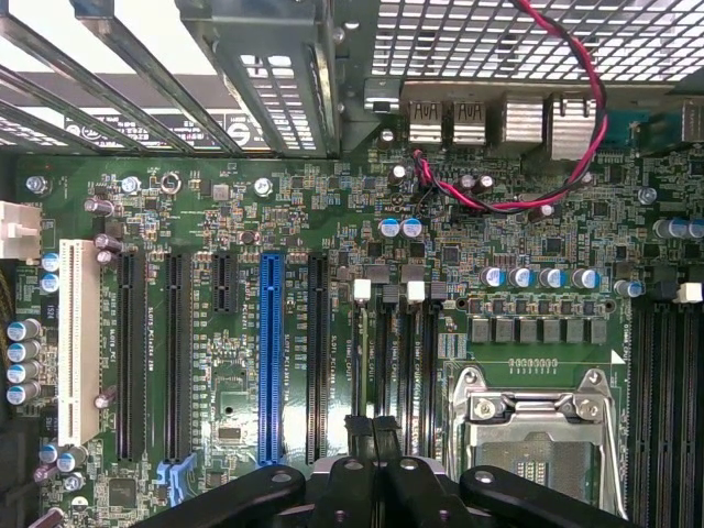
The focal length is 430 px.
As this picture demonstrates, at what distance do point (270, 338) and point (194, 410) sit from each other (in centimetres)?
4.9

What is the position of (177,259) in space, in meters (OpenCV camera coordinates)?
(-0.076, -0.004, 0.190)

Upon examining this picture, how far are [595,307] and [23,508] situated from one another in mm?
262

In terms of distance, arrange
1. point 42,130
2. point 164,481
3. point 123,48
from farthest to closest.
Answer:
point 164,481, point 42,130, point 123,48

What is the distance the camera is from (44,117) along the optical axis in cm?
14.6

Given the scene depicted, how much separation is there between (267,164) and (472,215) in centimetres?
9.3

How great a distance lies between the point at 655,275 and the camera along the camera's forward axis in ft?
0.623

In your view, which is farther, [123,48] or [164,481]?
[164,481]

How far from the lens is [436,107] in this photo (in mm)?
171

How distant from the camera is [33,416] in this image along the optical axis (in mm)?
190

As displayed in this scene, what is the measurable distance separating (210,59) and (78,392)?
0.152 m

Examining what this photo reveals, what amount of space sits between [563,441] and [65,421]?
21.3cm

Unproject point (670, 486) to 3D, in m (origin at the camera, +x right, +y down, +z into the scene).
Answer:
(0.143, 0.098, 0.192)

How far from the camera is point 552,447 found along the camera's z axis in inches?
7.52

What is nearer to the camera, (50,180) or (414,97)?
(414,97)

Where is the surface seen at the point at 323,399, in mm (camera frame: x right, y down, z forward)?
(-12, 58, 192)

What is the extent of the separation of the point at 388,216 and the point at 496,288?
0.190ft

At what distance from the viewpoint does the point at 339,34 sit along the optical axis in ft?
0.373

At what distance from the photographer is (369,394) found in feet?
0.631

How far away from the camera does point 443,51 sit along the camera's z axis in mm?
135

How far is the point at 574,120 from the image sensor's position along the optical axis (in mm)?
163

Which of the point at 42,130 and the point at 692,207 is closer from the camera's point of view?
the point at 42,130

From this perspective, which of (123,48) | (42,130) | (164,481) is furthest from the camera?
(164,481)
